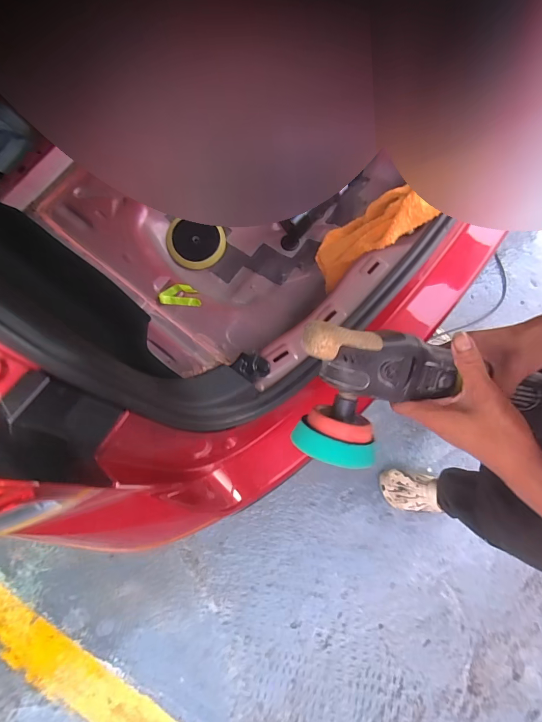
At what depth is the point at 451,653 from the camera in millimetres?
1095

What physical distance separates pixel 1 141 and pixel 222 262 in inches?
34.23

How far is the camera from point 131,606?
3.646ft

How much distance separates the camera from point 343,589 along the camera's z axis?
3.749ft

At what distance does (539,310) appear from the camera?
1.362 meters

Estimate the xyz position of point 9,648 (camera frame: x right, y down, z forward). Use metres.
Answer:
(-0.802, 0.884, 1.093)

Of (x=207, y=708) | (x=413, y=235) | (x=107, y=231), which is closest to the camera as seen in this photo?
(x=413, y=235)

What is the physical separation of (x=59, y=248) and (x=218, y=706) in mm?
1344

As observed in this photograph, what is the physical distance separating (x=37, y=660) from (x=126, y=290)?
45.79 inches

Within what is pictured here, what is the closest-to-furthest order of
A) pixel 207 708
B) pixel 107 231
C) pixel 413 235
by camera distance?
pixel 413 235
pixel 107 231
pixel 207 708

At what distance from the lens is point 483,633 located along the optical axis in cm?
110.4

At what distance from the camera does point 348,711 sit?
1.051 m

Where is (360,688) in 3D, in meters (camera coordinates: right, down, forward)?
(0.270, 0.988, 1.072)

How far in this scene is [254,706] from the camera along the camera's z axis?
105.2 cm

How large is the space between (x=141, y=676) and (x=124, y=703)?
0.255ft

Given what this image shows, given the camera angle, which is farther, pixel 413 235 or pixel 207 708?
pixel 207 708

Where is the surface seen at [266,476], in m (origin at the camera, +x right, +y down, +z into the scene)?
(-0.008, 0.186, 0.574)

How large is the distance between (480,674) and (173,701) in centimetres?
92.8

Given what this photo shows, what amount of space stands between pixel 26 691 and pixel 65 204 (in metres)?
1.402

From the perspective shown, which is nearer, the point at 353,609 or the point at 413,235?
the point at 413,235

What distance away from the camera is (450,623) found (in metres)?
1.114

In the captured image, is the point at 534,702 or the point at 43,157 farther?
the point at 534,702

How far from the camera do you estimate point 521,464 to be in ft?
1.002
